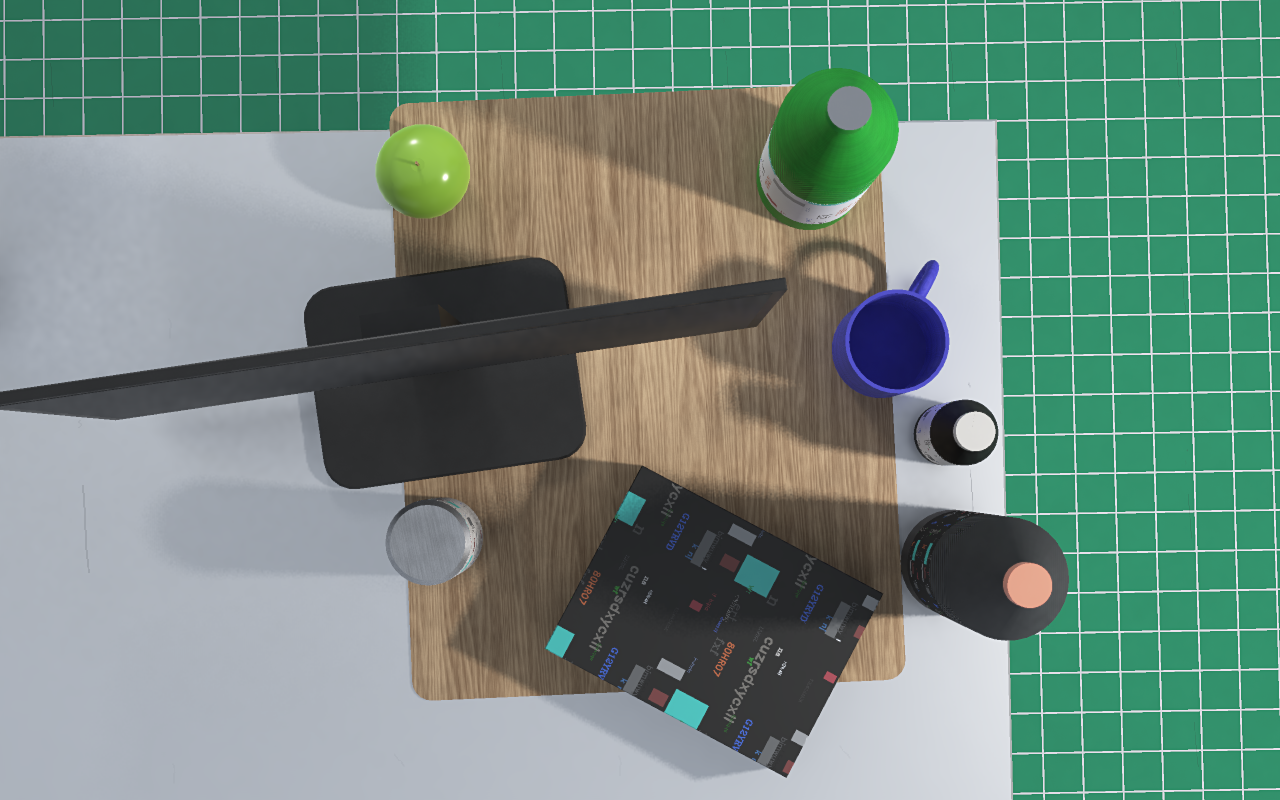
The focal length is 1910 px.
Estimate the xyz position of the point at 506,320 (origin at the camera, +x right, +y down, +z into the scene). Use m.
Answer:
(-0.084, -0.050, 1.196)

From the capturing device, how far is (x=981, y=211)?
1.599 m

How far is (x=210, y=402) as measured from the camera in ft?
4.779

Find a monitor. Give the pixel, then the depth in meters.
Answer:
(429, 406), 1.581 meters

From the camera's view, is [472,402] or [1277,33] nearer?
[472,402]

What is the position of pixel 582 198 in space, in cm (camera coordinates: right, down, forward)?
(-4.8, -16.9, 159.8)

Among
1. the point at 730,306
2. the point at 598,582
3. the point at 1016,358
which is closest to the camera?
the point at 730,306

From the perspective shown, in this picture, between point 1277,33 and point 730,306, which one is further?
point 1277,33

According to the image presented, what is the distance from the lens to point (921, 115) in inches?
92.11

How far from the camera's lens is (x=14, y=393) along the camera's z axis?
1.194 metres

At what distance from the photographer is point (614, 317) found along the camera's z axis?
121.0 cm

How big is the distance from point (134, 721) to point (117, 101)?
101.1cm

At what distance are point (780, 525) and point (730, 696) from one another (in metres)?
0.154

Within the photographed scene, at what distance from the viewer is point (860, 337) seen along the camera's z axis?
159.0 centimetres

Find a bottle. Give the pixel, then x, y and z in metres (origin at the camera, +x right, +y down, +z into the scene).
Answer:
(826, 147), at (0.130, -0.176, 1.326)

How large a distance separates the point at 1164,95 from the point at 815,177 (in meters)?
1.133

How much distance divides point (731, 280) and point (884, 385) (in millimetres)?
155

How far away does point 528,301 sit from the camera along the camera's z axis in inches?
62.39

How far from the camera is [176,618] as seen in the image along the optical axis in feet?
5.205
